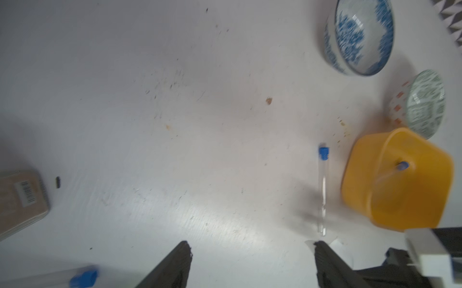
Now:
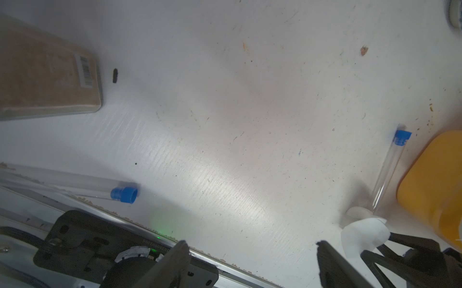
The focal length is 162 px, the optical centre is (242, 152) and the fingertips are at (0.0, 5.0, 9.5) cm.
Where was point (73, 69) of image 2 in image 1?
[14, 197]
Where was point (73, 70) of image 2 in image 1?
[14, 198]
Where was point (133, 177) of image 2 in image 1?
[91, 260]
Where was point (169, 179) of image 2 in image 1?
[126, 252]
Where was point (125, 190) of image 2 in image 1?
[83, 276]
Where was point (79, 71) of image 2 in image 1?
[21, 195]
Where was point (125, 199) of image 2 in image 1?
[84, 284]
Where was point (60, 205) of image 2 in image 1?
out of view
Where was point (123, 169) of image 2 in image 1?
[79, 257]
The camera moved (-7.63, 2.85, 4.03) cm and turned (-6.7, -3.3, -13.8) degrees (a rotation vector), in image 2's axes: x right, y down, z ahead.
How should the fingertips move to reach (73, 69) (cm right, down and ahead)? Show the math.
Same point in image 1: (14, 197)
Lens distortion: small, but non-square pixels can throw off triangulation
Depth ≈ 11.6 cm
Right of the camera ≈ -12.2 cm
Down from the camera ≈ -5.7 cm
From the fingertips = (right, down, depth) − fingertips = (-12.2, -5.7, 11.6) − (0.0, 5.0, 9.5) = (-12.2, -10.7, 2.1) cm
Between the fingers? no
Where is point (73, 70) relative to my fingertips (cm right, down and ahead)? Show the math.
Same point in image 1: (14, 198)
Lens distortion: small, but non-square pixels can throw off triangulation
Depth ≈ 11.6 cm
Right of the camera ≈ -12.2 cm
Down from the camera ≈ -5.6 cm
From the fingertips = (right, down, depth) − fingertips = (-12.2, -5.6, 11.6) − (0.0, 5.0, 9.5) = (-12.2, -10.6, 2.1) cm
Between the fingers? no
